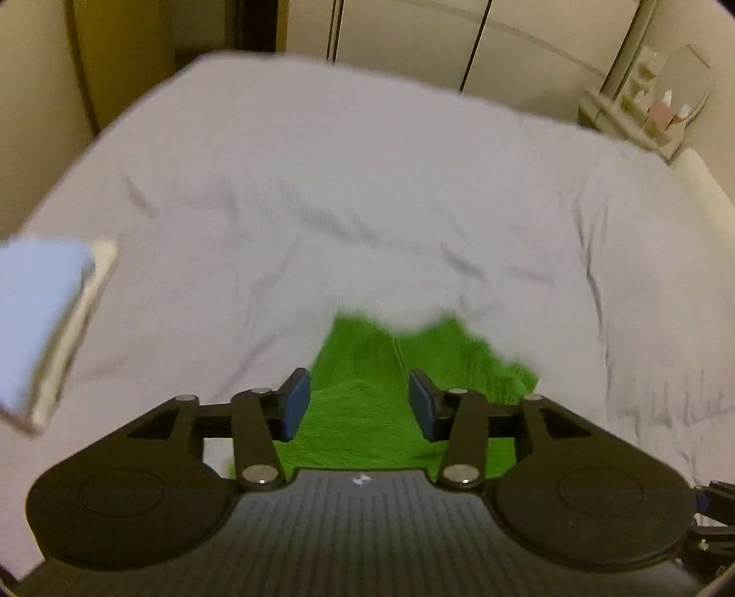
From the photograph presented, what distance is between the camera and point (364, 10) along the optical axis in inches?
54.54

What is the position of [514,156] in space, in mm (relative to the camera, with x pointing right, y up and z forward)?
(399, 357, 786)

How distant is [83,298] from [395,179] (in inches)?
22.97

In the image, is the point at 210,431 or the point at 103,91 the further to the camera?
the point at 103,91

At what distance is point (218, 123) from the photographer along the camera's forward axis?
642 millimetres

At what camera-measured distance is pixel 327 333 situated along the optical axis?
45.4 centimetres

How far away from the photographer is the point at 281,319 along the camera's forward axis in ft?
1.47

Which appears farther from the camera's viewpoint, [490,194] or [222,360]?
[490,194]

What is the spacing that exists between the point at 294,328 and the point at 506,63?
76.15 inches

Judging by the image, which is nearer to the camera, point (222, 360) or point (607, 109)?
point (222, 360)

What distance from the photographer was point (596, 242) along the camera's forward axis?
0.61m

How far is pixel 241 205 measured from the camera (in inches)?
20.24

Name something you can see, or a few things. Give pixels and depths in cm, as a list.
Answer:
- green knitted garment [367, 408]: 36.9 cm
- pale bed sheet [321, 193]: 56.8 cm

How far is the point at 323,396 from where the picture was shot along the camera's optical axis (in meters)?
0.38

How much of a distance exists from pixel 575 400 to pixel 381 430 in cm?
33.9

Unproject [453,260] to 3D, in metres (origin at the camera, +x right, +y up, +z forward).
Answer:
(0.153, 0.055, 0.561)

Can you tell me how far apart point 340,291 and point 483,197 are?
1.256 feet

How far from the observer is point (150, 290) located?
43.1cm
